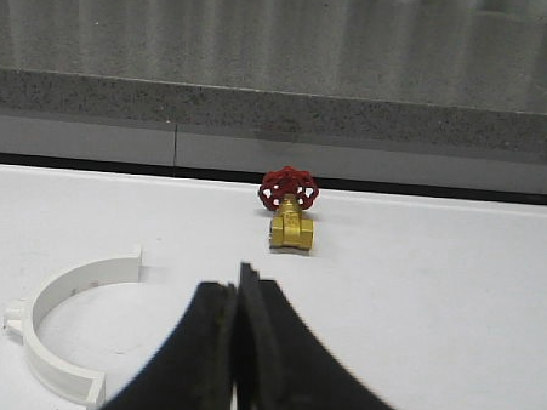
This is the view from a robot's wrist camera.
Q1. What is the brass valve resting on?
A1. The white surface

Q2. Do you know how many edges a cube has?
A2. A cube has 12 edges.

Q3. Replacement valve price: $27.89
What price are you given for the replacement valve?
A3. The replacement valve is priced at $27.89.

Q4. Is the surface at x=214, y=204 less than 30 inches away from where the picture was taken?
A4. yep

Q5. how far the red handwheel at x=289, y=180 from the surface at x=416, y=311
Tell me briefly.
A5. That's roughly 6.0 inches.

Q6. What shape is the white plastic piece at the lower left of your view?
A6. A C-shaped open ring

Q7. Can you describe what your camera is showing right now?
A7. A brass valve with a red handwheel and a white curved piece sit on a white surface, with a dark gripper at the bottom of the view and a speckled grey surface behind.

Q8. How far is the surface at x=416, y=311 from where the picture was taken? Tell me briefly.
A8. It's about 17.1 inches away.

